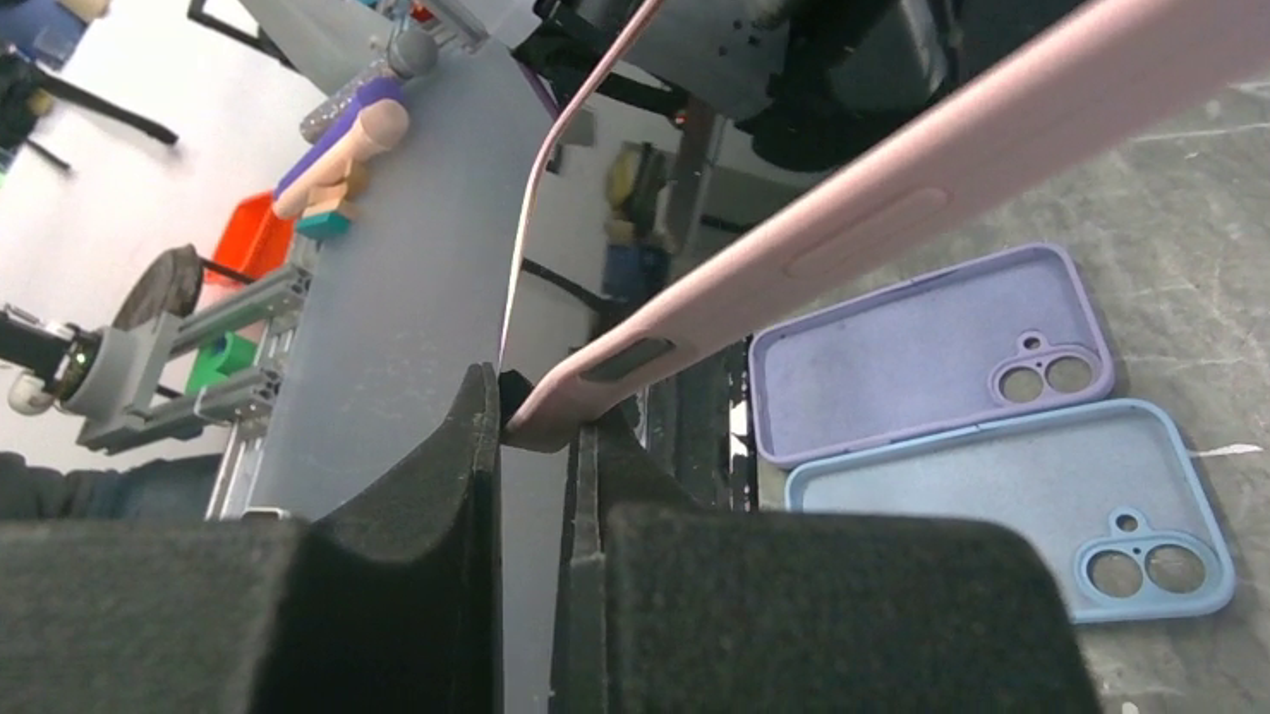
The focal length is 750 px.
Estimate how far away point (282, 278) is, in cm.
78.8
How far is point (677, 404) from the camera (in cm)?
41.9
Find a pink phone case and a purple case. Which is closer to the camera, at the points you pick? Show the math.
Pink phone case: pixel (1186, 26), depth ≈ 5.0 cm
Purple case: pixel (970, 345), depth ≈ 33.0 cm
Depths: 5.0 < 33.0
Answer: pink phone case
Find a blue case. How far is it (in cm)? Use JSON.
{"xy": [1075, 474], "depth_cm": 28.3}
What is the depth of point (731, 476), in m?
0.378
